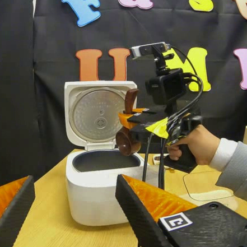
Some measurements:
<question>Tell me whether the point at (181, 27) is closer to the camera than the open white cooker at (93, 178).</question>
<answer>Nope</answer>
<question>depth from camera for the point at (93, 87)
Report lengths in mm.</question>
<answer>I'd say 509 millimetres.</answer>
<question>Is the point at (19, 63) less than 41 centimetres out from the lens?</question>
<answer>Nope</answer>
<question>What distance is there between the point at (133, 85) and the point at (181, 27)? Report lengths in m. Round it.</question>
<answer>Best guess: 0.71 metres.</answer>
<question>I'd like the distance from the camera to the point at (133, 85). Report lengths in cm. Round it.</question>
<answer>53 centimetres.</answer>
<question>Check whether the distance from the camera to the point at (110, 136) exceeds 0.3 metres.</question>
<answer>Yep</answer>
